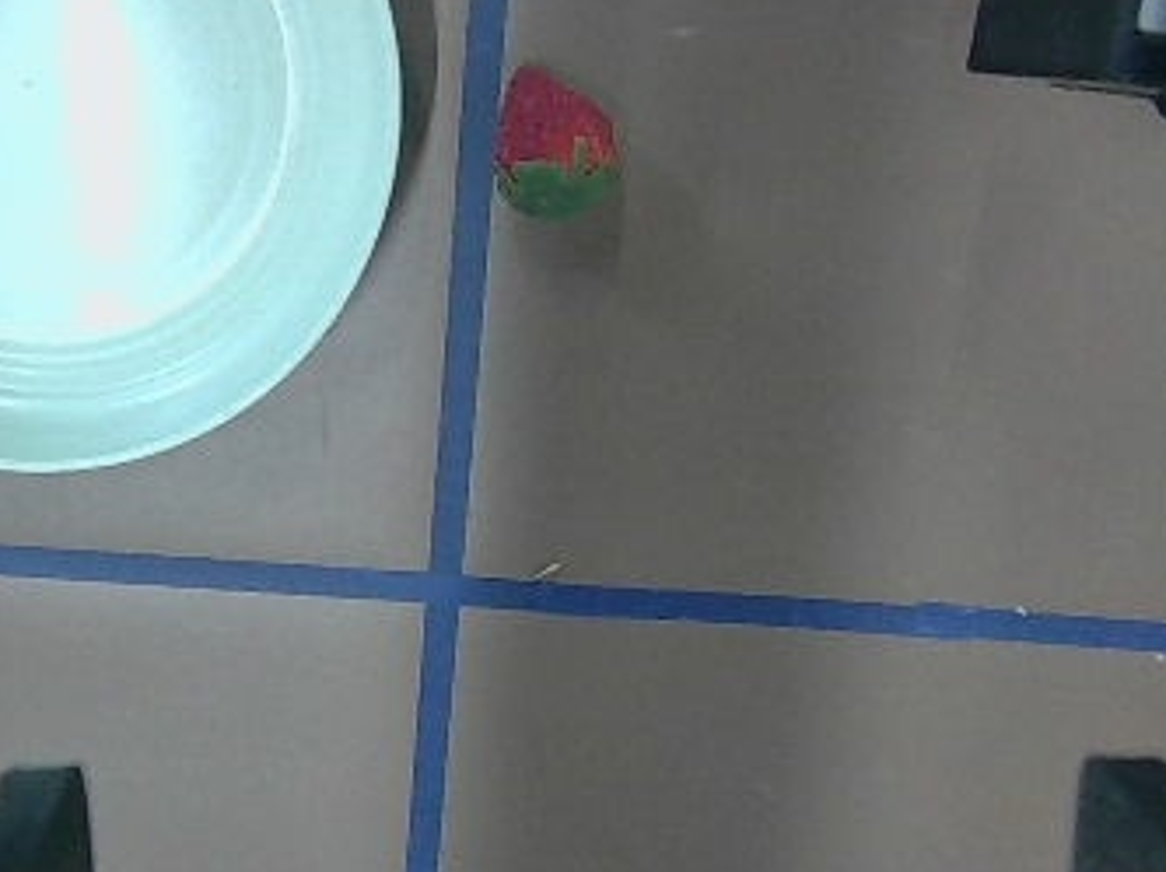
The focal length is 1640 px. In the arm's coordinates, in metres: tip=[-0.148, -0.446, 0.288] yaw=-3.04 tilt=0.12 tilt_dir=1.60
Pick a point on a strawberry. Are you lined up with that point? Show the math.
Strawberry: pixel (554, 138)
Spot straight below the gripper: (538, 214)
Offset right in the image ≈ 0.004 m
Offset up in the image ≈ 0.020 m
Image right, in the arm's axes = (cos(yaw), sin(yaw)) = (cos(-3.04), sin(-3.04)) = (-0.995, -0.101)
Image up, in the arm's axes = (-sin(yaw), cos(yaw)) = (0.101, -0.995)
Move = offset right × image right + offset up × image up = 0.004 × (-0.995, -0.101) + 0.020 × (0.101, -0.995) = (-0.002, -0.020) m
New position = tip + move = (-0.148, -0.446) + (-0.002, -0.020) = (-0.150, -0.466) m
Distance to move = √((-0.002)² + (-0.020)²) = 0.02010 m
Lined up (within 0.02 m)? 0.02010 ≥ 0.02, so no
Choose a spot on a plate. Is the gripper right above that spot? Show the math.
Plate: pixel (1, 26)
Spot straight below the gripper: (538, 214)
Offset right in the image ≈ -0.135 m
Offset up in the image ≈ 0.048 m
Image right, in the arm's axes = (cos(yaw), sin(yaw)) = (cos(-3.04), sin(-3.04)) = (-0.995, -0.101)
Image up, in the arm's axes = (-sin(yaw), cos(yaw)) = (0.101, -0.995)
Move = offset right × image right + offset up × image up = -0.135 × (-0.995, -0.101) + 0.048 × (0.101, -0.995) = (0.139, -0.034) m
New position = tip + move = (-0.148, -0.446) + (0.139, -0.034) = (-0.009, -0.480) m
Distance to move = √(0.139² + (-0.034)²) = 0.143 m
Lined up (within 0.02 m)? 0.143 ≥ 0.02, so no
